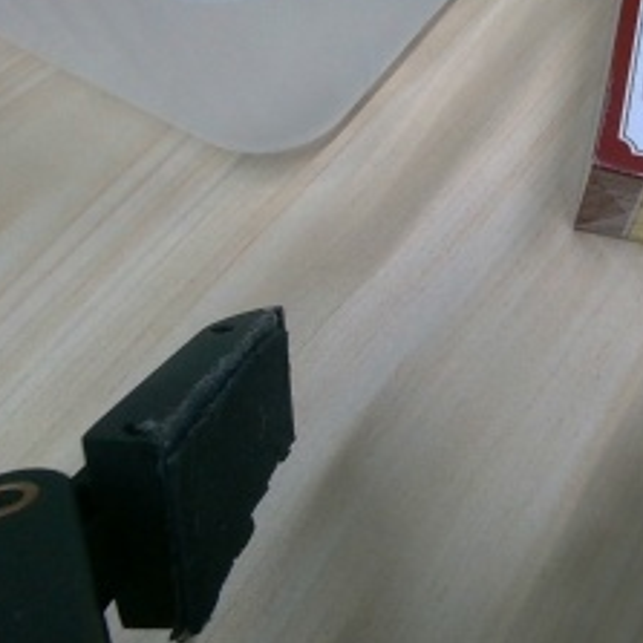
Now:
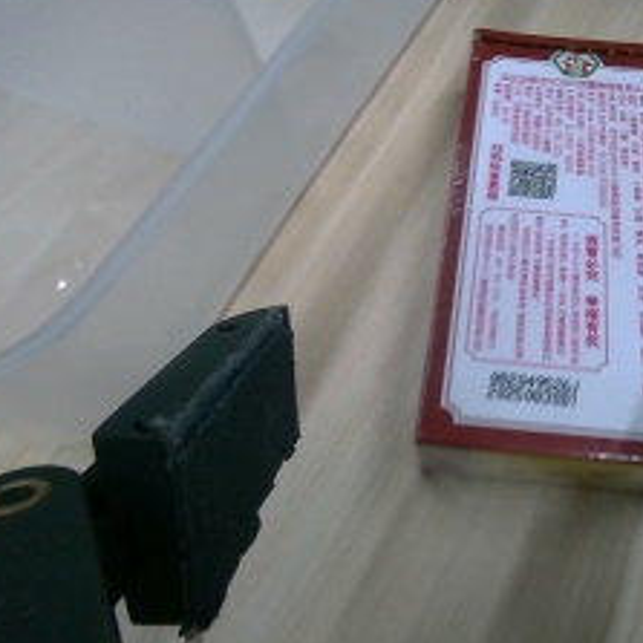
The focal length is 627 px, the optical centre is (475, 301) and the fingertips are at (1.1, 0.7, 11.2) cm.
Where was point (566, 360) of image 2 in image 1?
out of view
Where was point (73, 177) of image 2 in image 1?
out of view
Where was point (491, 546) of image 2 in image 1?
[638, 299]
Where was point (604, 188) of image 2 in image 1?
out of view
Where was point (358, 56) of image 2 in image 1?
out of view
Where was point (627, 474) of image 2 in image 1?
out of view
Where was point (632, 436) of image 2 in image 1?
out of view
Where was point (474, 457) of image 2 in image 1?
out of view
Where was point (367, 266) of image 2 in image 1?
[525, 56]
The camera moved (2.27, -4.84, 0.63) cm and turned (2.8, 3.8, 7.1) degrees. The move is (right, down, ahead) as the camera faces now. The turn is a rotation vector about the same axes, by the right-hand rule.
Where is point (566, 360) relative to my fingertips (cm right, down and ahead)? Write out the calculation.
Match in image 1: out of view, so can't triangulate
Depth ≈ 12.5 cm
Right of the camera = (x - centre x) × depth / focal length = (566 - 475) × 12.5 / 627 = 1.8 cm
Down from the camera = (y - centre y) × depth / focal length = (360 - 301) × 12.5 / 627 = 1.2 cm
From the fingertips = (right, down, depth) - fingertips = (1.8, 1.2, 12.5) - (1.1, 0.7, 11.2) = (0.7, 0.5, 1.3) cm
Would the fingertips close on that exact spot? maybe
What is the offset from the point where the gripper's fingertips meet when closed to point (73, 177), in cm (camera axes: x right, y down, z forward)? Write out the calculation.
Match in image 1: out of view, so can't triangulate
Depth ≈ 17.2 cm
Right of the camera ≈ -11.2 cm
Down from the camera ≈ -3.4 cm
From the fingertips = (right, down, depth) - fingertips = (-11.2, -3.4, 17.2) - (1.1, 0.7, 11.2) = (-12.3, -4.1, 6.0) cm
Would the fingertips close on that exact spot? no
